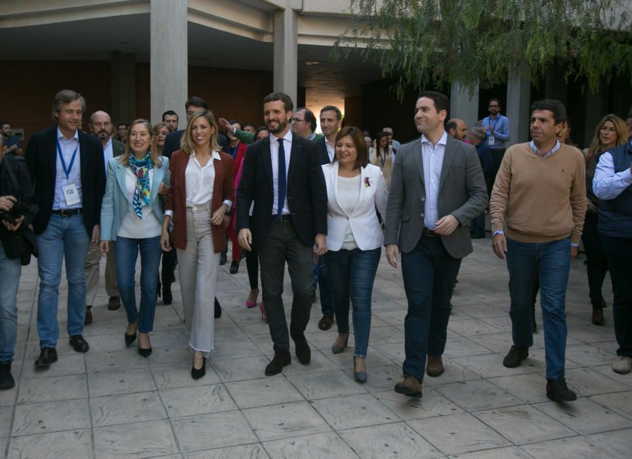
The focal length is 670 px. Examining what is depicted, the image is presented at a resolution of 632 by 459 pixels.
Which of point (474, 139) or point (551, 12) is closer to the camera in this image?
point (551, 12)

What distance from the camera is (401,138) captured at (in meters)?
27.8

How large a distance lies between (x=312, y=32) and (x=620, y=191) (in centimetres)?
1437

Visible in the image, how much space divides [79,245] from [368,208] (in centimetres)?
231

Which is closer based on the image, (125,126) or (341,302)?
(341,302)

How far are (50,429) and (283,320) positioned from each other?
1.80 metres

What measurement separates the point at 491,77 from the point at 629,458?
5.82 m

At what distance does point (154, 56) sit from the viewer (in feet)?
45.2

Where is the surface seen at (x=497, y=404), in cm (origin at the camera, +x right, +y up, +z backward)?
(121, -117, -448)

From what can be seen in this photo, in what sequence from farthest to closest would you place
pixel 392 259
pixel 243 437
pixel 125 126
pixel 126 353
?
1. pixel 125 126
2. pixel 126 353
3. pixel 392 259
4. pixel 243 437

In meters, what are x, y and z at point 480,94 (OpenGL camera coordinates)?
(5.82, 4.78, -23.75)

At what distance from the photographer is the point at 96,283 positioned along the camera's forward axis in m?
6.52

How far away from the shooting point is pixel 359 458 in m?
3.69

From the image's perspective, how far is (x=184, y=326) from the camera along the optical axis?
642 cm

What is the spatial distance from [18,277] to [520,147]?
12.5 ft

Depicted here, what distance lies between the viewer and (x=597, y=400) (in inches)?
180

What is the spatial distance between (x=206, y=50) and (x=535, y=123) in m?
17.7

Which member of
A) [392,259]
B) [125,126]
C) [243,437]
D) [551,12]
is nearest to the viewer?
[243,437]

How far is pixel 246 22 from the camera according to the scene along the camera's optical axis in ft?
57.6

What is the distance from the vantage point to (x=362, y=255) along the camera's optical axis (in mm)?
4988

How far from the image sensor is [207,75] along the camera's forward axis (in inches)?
979

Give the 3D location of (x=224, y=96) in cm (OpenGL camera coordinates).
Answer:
(-343, 503, -2522)
